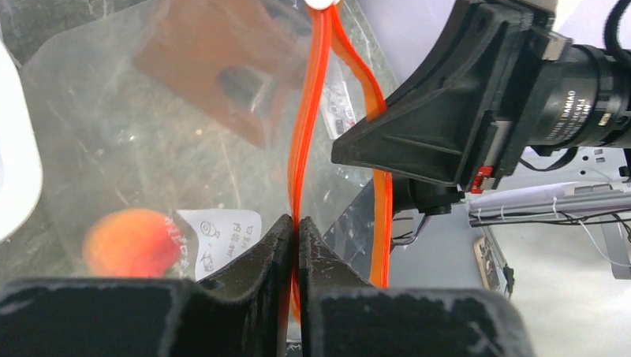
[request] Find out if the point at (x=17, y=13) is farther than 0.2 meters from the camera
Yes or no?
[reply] yes
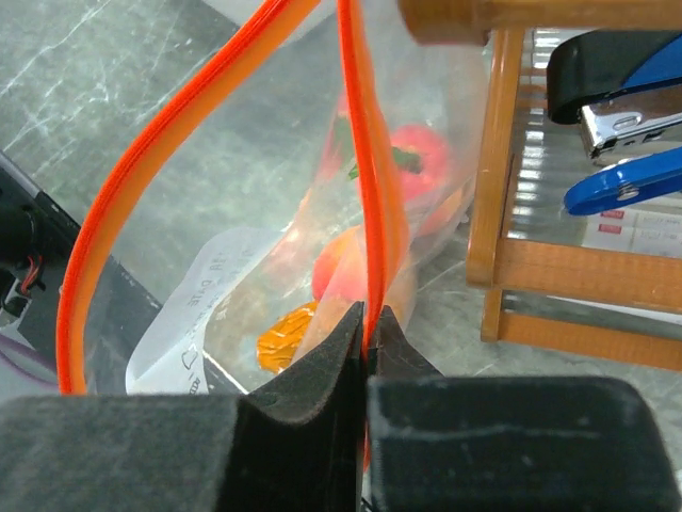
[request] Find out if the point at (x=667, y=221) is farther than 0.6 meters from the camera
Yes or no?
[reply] no
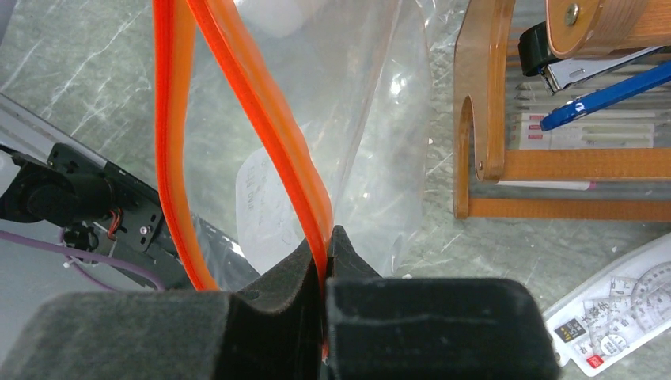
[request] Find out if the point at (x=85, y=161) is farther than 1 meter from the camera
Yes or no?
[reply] no
